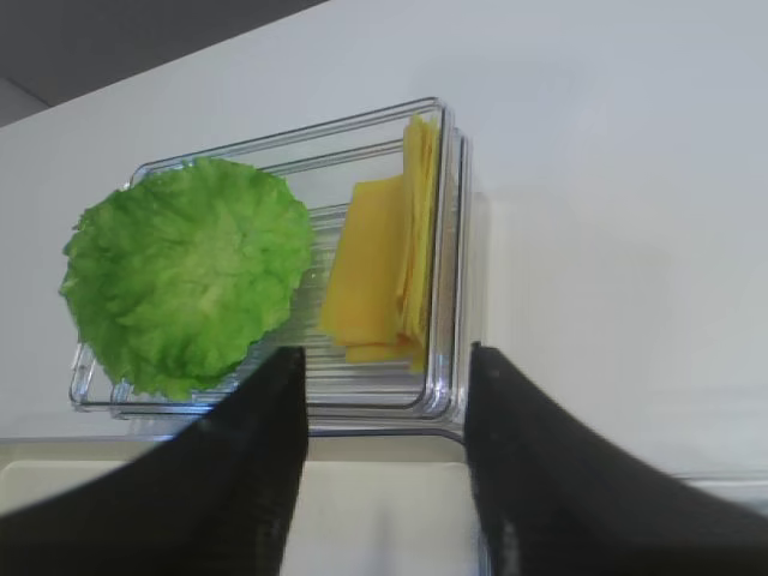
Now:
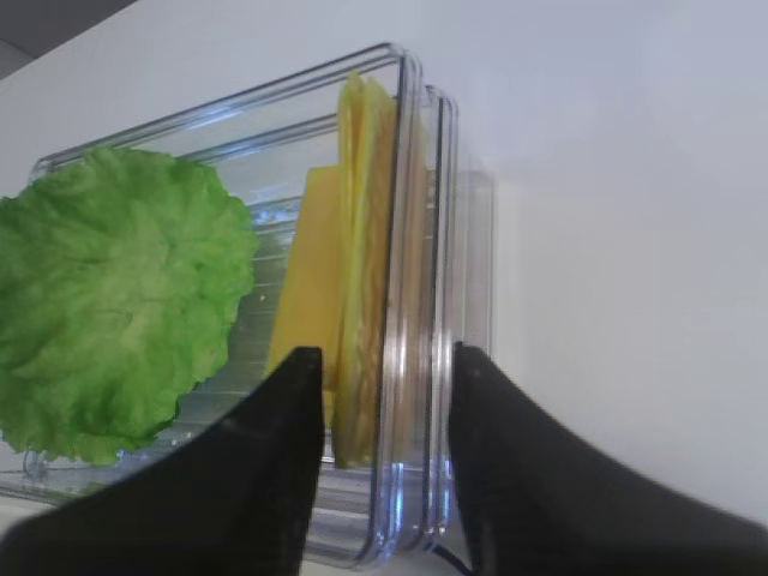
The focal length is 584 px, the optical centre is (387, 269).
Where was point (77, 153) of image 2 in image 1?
[172, 161]
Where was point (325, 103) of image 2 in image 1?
[379, 135]
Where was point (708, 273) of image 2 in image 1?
[633, 262]
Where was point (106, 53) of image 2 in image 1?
[159, 91]
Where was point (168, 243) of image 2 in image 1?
[241, 232]
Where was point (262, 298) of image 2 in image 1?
[313, 275]
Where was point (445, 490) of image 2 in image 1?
[458, 393]
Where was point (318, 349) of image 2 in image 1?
on the gripper
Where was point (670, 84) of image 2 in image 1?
[611, 141]
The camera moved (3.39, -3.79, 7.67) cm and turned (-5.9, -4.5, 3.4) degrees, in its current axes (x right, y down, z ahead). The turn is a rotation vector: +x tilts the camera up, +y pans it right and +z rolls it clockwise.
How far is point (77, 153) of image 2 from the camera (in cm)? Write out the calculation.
Match in image 1: (172, 161)
Lens distortion: small
Corrected for the turn = (172, 161) rotated by (5.9, 4.5, -3.4) degrees = (211, 113)
Parallax in x = 211 - 77 = 134 px
Pixels from centre = 211 - 387 = -176 px
Depth = (focal length · move right - pixels from centre · move ahead) / parallax = (584 · 3.39 - (-176) · 7.67) / 134 = (1979.76 - (-1349.92)) / 134 = 3329.68 / 134 = 24.8 cm
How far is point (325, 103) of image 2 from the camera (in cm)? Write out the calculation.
Match in image 1: (379, 135)
Lens distortion: small
Corrected for the turn = (379, 135) rotated by (5.9, 4.5, -3.4) degrees = (415, 69)
Parallax in x = 415 - 325 = 90 px
Pixels from centre = 415 - 387 = 28 px
Depth = (focal length · move right - pixels from centre · move ahead) / parallax = (584 · 3.39 - 28 · 7.67) / 90 = (1979.76 - 214.76) / 90 = 1765 / 90 = 19.6 cm
